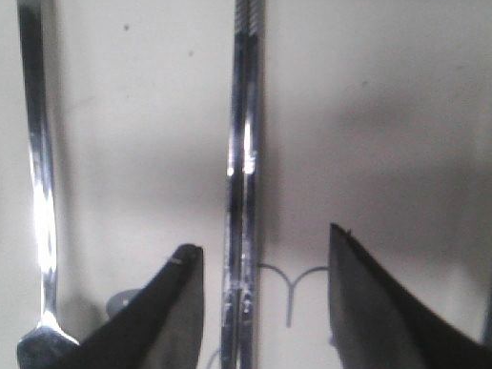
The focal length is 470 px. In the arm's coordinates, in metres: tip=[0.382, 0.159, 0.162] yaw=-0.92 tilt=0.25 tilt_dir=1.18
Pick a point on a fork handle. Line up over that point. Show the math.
Fork handle: at (37, 141)
Spot straight below the gripper: (287, 223)
Error right in the image ≈ -0.082 m
Error up in the image ≈ 0.031 m
Image right, in the arm's axes = (cos(yaw), sin(yaw)) = (cos(-0.92), sin(-0.92)) = (0.606, -0.796)
Image up, in the arm's axes = (-sin(yaw), cos(yaw)) = (0.796, 0.606)
Move = error right × image right + error up × image up = -0.082 × (0.606, -0.796) + 0.031 × (0.796, 0.606) = (-0.025, 0.084) m
Target = tip + move = (0.382, 0.159) + (-0.025, 0.084) = (0.357, 0.243) m
Length of the move = √((-0.025)² + 0.084²) = 0.088 m
Lined up before moving (within 0.02 m)? 0.088 ≥ 0.02, so no
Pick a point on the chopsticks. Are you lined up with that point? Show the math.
Chopsticks: at (245, 170)
Spot straight below the gripper: (287, 223)
Error right in the image ≈ -0.013 m
Error up in the image ≈ 0.019 m
Image right, in the arm's axes = (cos(yaw), sin(yaw)) = (cos(-0.92), sin(-0.92)) = (0.606, -0.796)
Image up, in the arm's axes = (-sin(yaw), cos(yaw)) = (0.796, 0.606)
Move = error right × image right + error up × image up = -0.013 × (0.606, -0.796) + 0.019 × (0.796, 0.606) = (0.007, 0.022) m
Target = tip + move = (0.382, 0.159) + (0.007, 0.022) = (0.389, 0.181) m
Length of the move = √(0.007² + 0.022²) = 0.023 m
Lined up (within 0.02 m)? 0.023 ≥ 0.02, so no
